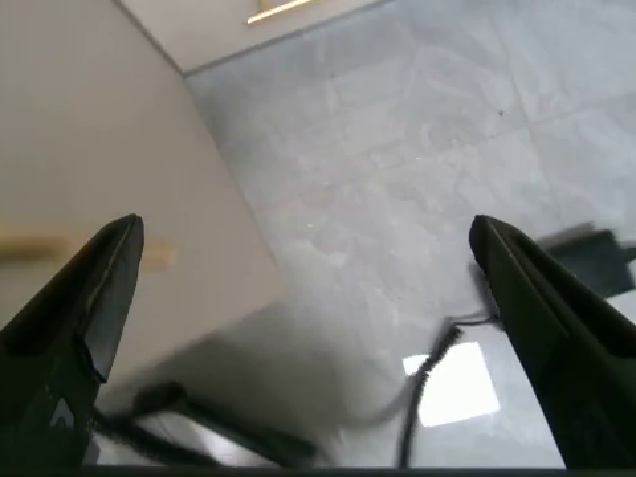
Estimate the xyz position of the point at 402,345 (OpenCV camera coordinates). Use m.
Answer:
(0.135, 0.175, 0.722)

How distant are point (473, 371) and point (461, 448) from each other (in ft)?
0.421

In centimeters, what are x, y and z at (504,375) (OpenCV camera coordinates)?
(29.7, 22.1, 72.1)

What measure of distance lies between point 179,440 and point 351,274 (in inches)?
14.21

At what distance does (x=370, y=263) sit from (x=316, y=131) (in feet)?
0.788

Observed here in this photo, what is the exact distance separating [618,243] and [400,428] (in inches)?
17.51

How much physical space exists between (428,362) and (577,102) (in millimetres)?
477

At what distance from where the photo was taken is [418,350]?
72.3cm

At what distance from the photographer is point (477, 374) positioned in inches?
28.56

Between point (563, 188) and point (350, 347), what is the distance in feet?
1.400

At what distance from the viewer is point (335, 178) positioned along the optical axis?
28.91 inches

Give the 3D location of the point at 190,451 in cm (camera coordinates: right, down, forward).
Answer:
(-16.1, 26.7, 52.5)

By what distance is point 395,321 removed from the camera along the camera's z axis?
0.721 meters

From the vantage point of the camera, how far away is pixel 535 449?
2.349ft

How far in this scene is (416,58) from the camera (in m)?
0.728

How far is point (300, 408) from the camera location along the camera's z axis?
74.1cm

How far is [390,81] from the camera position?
73.1 centimetres

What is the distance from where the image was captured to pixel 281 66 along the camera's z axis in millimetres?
739
